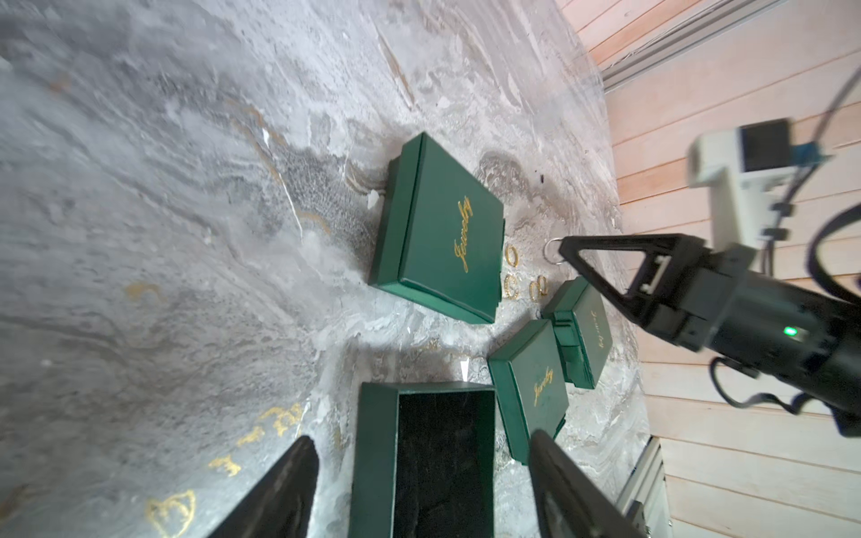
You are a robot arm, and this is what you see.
* **fingertip advance needed to reach the small green box at (524, 365):** 12.2 centimeters
* **the small green box at (524, 365) lateral displacement from the fingertips:** right 8.2 centimeters
